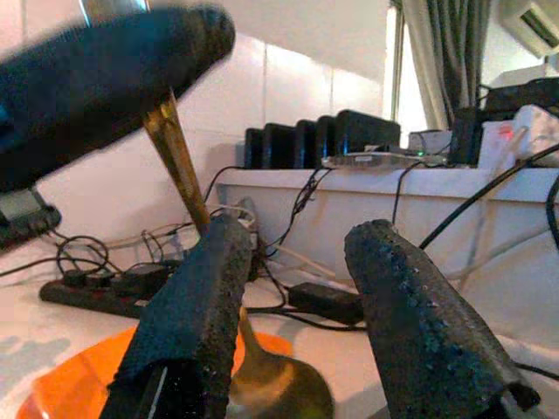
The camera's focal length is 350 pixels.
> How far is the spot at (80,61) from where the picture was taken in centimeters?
9.1
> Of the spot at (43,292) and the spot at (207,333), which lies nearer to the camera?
spot at (207,333)
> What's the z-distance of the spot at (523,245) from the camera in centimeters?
37.1
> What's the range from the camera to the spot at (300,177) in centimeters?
65.2
